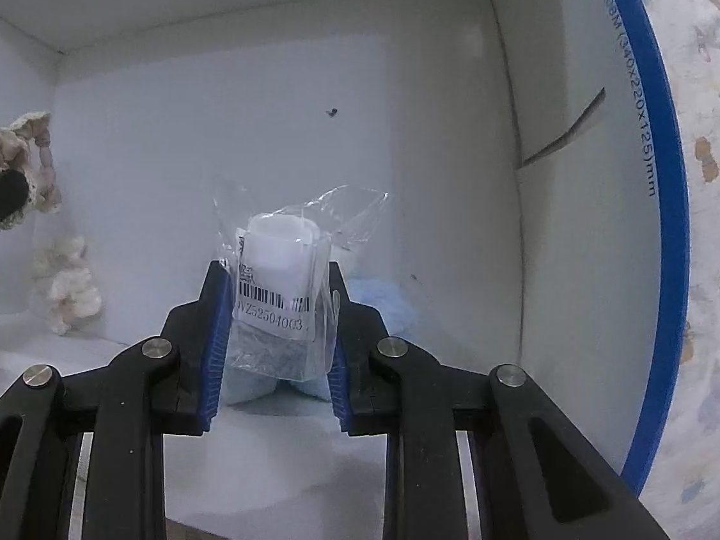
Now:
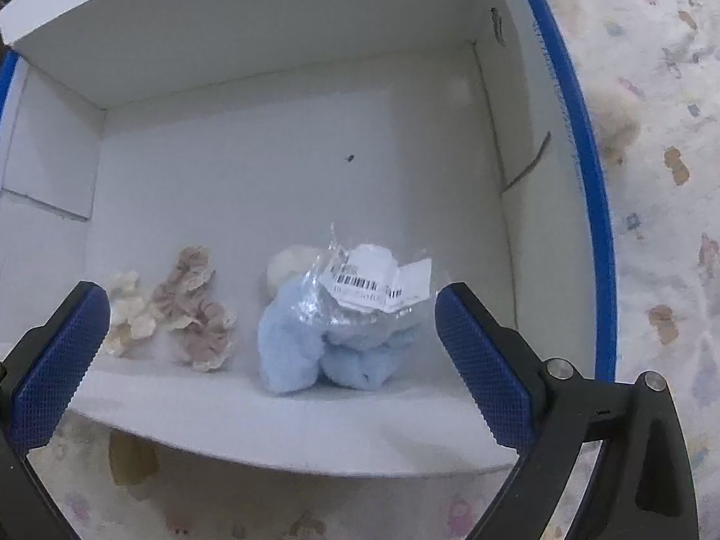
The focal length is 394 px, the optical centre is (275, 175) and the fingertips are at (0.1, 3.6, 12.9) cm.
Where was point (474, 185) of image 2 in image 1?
[485, 155]
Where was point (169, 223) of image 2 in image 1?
[124, 182]
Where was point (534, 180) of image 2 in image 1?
[571, 152]
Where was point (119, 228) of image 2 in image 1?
[70, 187]
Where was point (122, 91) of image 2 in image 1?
[78, 30]
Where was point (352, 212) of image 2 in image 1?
[333, 176]
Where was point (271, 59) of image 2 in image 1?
out of view
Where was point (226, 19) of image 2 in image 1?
out of view
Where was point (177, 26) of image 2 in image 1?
out of view
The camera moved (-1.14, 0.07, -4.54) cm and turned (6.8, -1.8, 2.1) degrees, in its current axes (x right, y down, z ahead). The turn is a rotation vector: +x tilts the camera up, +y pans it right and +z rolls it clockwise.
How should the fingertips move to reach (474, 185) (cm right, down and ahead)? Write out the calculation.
In image 1: (485, 155)
Lens distortion: significant, but it mostly cancels in the depth
Corrected for the turn = (485, 155) rotated by (-6.8, 1.8, -2.1) degrees = (501, 194)
Shift in x = 501 - 474 = 27 px
Pixels from centre = 501 - 275 = 226 px
Depth = (focal length × move right - pixels from centre × move ahead) / shift = (394 × (-1.14) - 226 × (-4.54)) / 27 = (-449.16 - (-1026.04)) / 27 = 576.88 / 27 = 21.4 cm
Right of the camera ≈ 11.8 cm
Down from the camera ≈ 0.6 cm
Offset = (right, down, depth) - fingertips = (11.8, 0.6, 21.4) - (0.1, 3.6, 12.9) = (11.7, -3.0, 8.5) cm
Would closing now pinch that exact spot? no
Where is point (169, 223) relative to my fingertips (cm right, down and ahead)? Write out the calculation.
In image 1: (124, 182)
Lens distortion: too large to triangulate
Depth ≈ 28.4 cm
Right of the camera ≈ -7.8 cm
Down from the camera ≈ 3.6 cm
Offset = (right, down, depth) - fingertips = (-7.8, 3.6, 28.4) - (0.1, 3.6, 12.9) = (-7.9, 0.0, 15.5) cm
Would closing now pinch that exact spot? no
